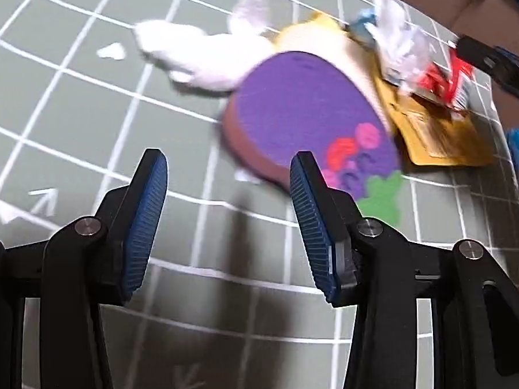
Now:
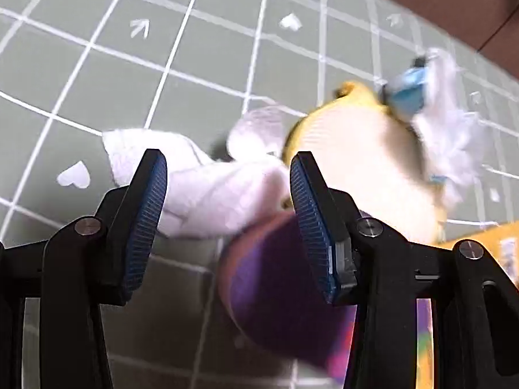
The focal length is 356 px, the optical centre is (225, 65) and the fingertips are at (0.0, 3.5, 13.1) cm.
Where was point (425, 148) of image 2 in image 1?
[379, 49]
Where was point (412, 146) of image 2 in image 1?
[369, 58]
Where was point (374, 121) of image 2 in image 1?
[338, 38]
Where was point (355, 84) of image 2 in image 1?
[322, 13]
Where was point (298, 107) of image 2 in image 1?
[276, 27]
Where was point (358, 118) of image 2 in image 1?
[324, 34]
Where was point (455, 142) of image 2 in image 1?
[402, 45]
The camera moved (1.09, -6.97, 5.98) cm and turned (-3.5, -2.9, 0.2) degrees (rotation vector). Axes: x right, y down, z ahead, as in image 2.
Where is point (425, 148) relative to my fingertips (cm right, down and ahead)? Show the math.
In image 1: (379, 49)
Lens distortion: too large to triangulate
Depth ≈ 16.1 cm
Right of the camera ≈ 10.4 cm
Down from the camera ≈ 4.3 cm
From the fingertips = (right, down, depth) − fingertips = (10.4, 4.3, 16.1) − (0.0, 3.5, 13.1) = (10.4, 0.8, 3.0) cm
Between the fingers? no
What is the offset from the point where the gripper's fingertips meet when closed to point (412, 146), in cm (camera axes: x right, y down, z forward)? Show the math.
In image 1: (369, 58)
Lens distortion: too large to triangulate
Depth ≈ 19.0 cm
Right of the camera ≈ 11.3 cm
Down from the camera ≈ 4.9 cm
From the fingertips = (right, down, depth) − fingertips = (11.3, 4.9, 19.0) − (0.0, 3.5, 13.1) = (11.3, 1.4, 5.9) cm
Between the fingers? no
